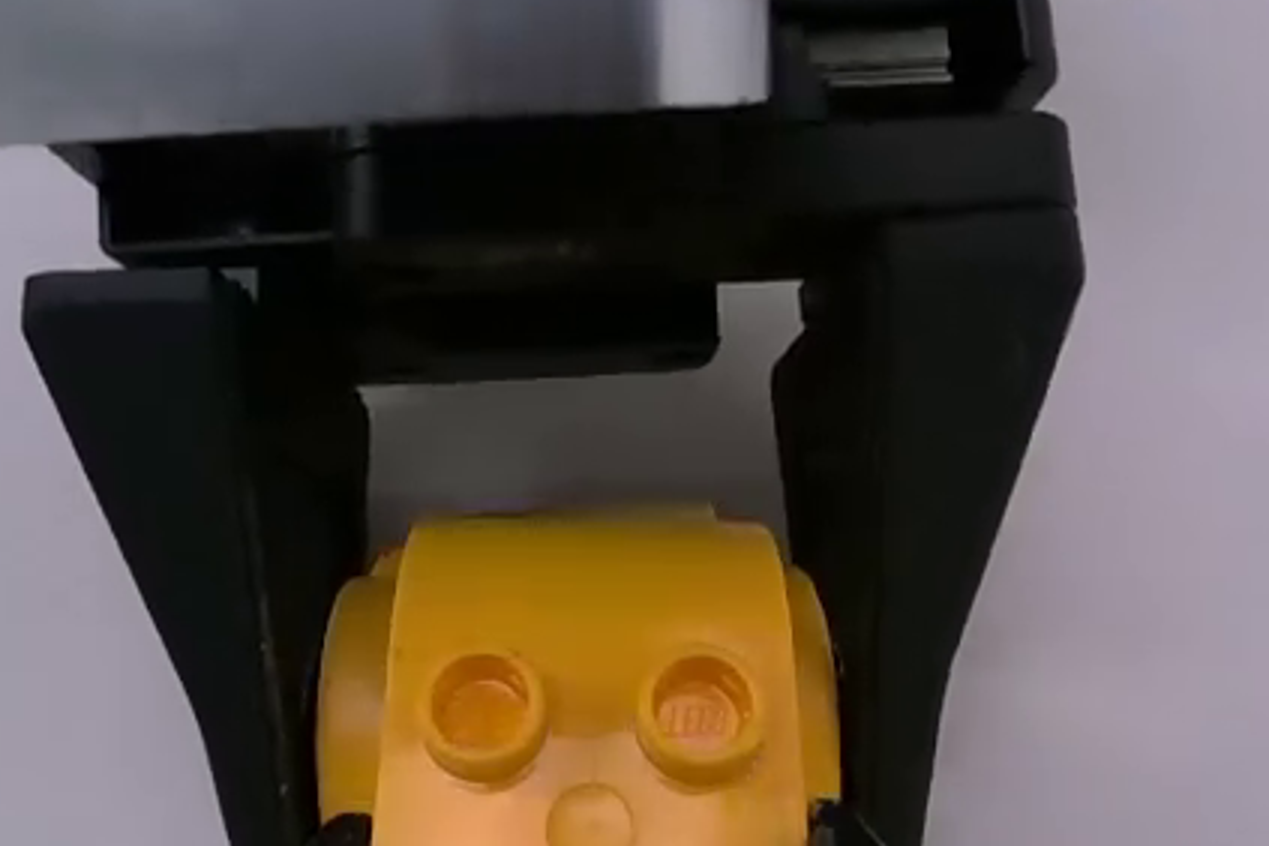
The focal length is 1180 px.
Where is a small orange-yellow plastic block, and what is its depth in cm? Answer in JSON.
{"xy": [580, 715], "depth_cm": 8.8}
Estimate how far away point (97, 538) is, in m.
0.170
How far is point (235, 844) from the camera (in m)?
0.118
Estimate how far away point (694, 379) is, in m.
0.184
